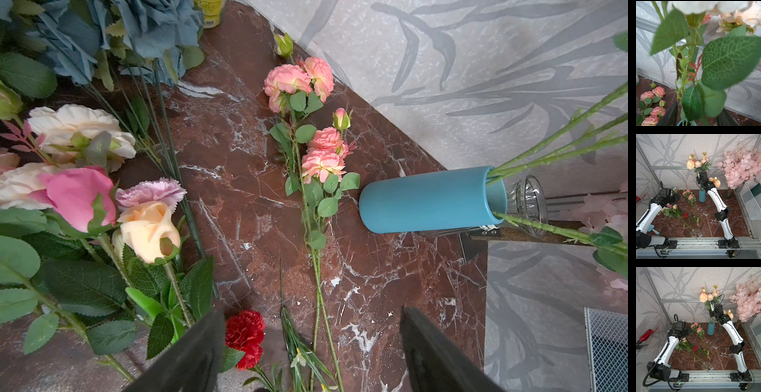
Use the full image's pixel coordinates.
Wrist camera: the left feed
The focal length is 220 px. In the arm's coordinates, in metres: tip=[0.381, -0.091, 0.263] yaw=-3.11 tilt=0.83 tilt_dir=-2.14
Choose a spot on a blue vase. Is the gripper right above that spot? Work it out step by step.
Blue vase: pixel (427, 200)
Spot straight below the gripper: (217, 264)
Offset right in the image ≈ 0.260 m
Offset up in the image ≈ 0.085 m
Image right, in the arm's axes = (cos(yaw), sin(yaw)) = (cos(-3.11), sin(-3.11)) = (-1.000, -0.032)
Image up, in the arm's axes = (-sin(yaw), cos(yaw)) = (0.032, -1.000)
Move = offset right × image right + offset up × image up = 0.260 × (-1.000, -0.032) + 0.085 × (0.032, -1.000) = (-0.257, -0.093) m
New position = tip + move = (0.381, -0.091) + (-0.257, -0.093) = (0.124, -0.184) m
Length of the move = √((-0.257)² + (-0.093)²) = 0.273 m
Lined up (within 0.02 m)? 0.273 ≥ 0.02, so no
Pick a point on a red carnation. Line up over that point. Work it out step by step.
Red carnation: pixel (245, 333)
Spot straight below the gripper: (217, 264)
Offset right in the image ≈ 0.031 m
Offset up in the image ≈ -0.074 m
Image right, in the arm's axes = (cos(yaw), sin(yaw)) = (cos(-3.11), sin(-3.11)) = (-1.000, -0.032)
Image up, in the arm's axes = (-sin(yaw), cos(yaw)) = (0.032, -1.000)
Move = offset right × image right + offset up × image up = 0.031 × (-1.000, -0.032) + (-0.074) × (0.032, -1.000) = (-0.033, 0.073) m
New position = tip + move = (0.381, -0.091) + (-0.033, 0.073) = (0.348, -0.018) m
Length of the move = √((-0.033)² + 0.073²) = 0.080 m
Lined up before the move (within 0.02 m)? 0.080 ≥ 0.02, so no
